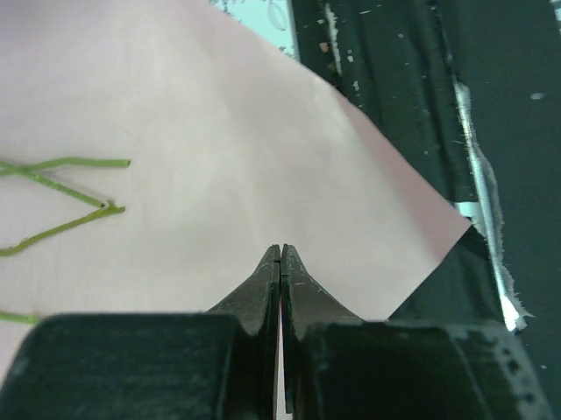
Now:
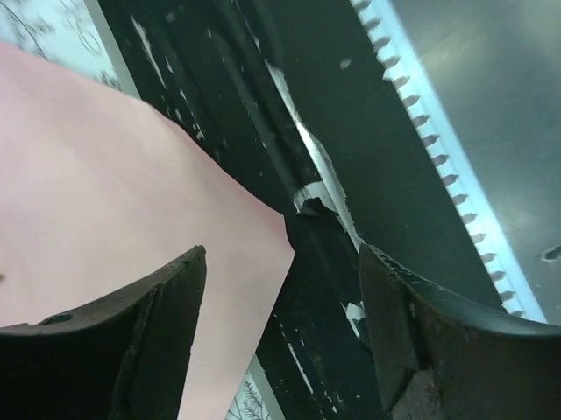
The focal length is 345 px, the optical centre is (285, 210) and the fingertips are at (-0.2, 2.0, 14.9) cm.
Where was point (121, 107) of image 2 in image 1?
[299, 80]
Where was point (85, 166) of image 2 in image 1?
[238, 128]
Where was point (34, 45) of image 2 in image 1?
[223, 7]
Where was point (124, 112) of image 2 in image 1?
[301, 86]
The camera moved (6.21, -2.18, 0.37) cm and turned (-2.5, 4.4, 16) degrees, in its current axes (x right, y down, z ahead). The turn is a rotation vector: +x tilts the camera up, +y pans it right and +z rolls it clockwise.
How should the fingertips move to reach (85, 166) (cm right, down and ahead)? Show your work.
In image 1: (238, 128)
Lens distortion: small
Corrected for the turn = (238, 128) rotated by (2.5, -4.4, -16) degrees = (187, 131)
Shift in x = 187 - 85 = 102 px
Pixels from centre = 187 - 285 = -98 px
Depth = (focal length · move right - pixels from centre · move ahead) / shift = (345 · 6.21 - (-98) · 0.37) / 102 = (2142.45 - (-36.26)) / 102 = 2178.71 / 102 = 21.4 cm
Right of the camera ≈ -12.6 cm
Down from the camera ≈ -2.8 cm
From the fingertips = (right, down, depth) - fingertips = (-12.6, -2.8, 21.4) - (-0.2, 2.0, 14.9) = (-12.4, -4.8, 6.5) cm
Would closing now pinch that exact spot? no
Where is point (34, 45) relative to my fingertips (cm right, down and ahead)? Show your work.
In image 1: (223, 7)
Lens distortion: small
Corrected for the turn = (223, 7) rotated by (2.5, -4.4, -16) degrees = (135, 12)
Shift in x = 135 - 34 = 101 px
Pixels from centre = 135 - 285 = -150 px
Depth = (focal length · move right - pixels from centre · move ahead) / shift = (345 · 6.21 - (-150) · 0.37) / 101 = (2142.45 - (-55.5)) / 101 = 2197.95 / 101 = 21.8 cm
Right of the camera ≈ -16.1 cm
Down from the camera ≈ -10.7 cm
From the fingertips = (right, down, depth) - fingertips = (-16.1, -10.7, 21.8) - (-0.2, 2.0, 14.9) = (-15.9, -12.7, 6.9) cm
Would closing now pinch that exact spot? no
